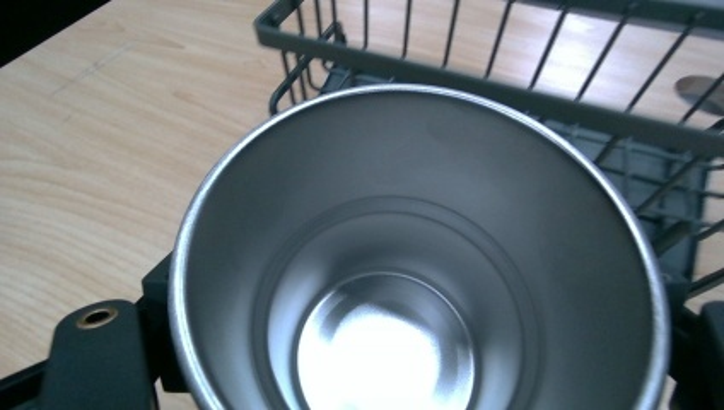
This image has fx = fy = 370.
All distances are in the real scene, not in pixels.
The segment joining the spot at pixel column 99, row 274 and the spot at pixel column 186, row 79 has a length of 17 centimetres.
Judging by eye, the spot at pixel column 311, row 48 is 16 centimetres from the camera.
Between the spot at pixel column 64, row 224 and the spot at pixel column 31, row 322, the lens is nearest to the spot at pixel column 31, row 322.
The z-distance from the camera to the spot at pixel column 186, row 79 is 30 centimetres.
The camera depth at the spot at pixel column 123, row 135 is 27 centimetres.
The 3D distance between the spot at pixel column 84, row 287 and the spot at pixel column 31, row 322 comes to 3 centimetres.
